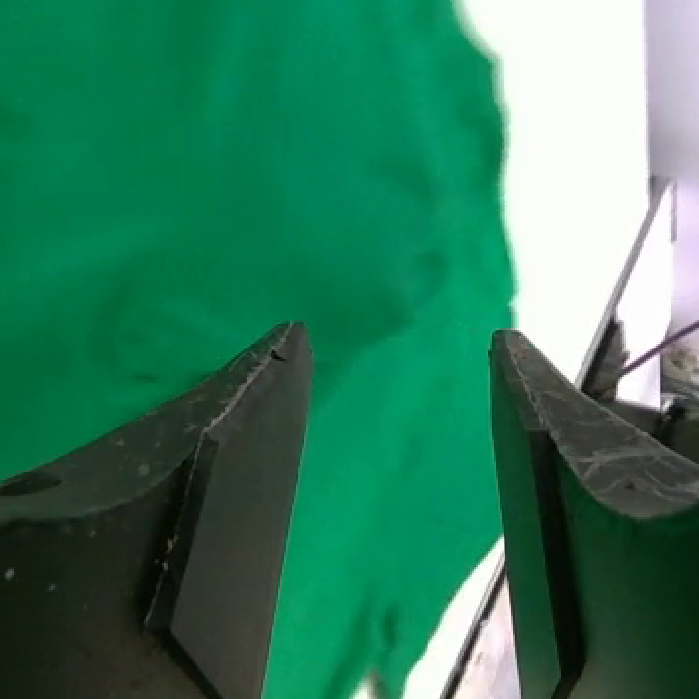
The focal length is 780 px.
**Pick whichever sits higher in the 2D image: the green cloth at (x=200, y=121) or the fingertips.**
the green cloth at (x=200, y=121)

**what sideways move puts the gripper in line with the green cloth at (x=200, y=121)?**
5.8 centimetres left

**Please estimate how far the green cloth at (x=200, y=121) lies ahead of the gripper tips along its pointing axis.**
8.2 centimetres

